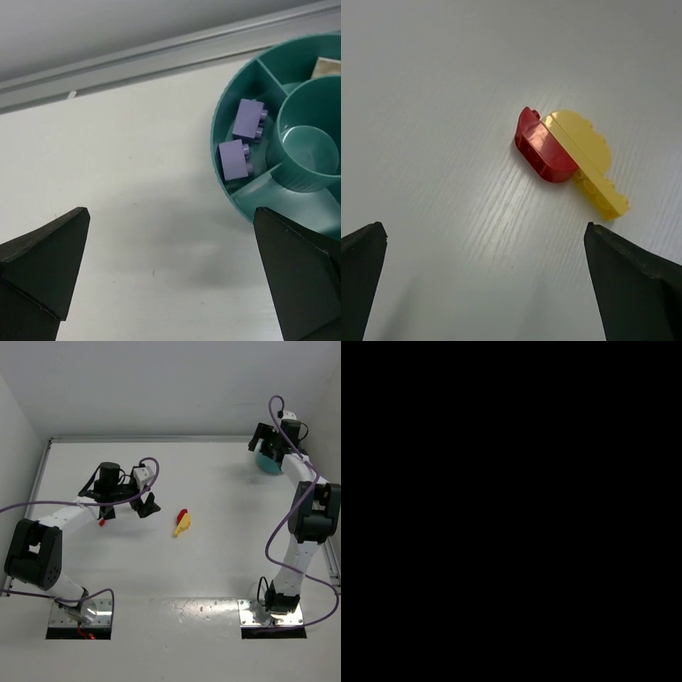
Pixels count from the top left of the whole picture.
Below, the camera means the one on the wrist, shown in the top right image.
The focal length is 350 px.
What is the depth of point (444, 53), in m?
0.317
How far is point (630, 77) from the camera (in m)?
0.319
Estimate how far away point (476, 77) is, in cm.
31.2
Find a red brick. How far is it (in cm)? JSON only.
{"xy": [542, 147], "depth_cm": 26.4}
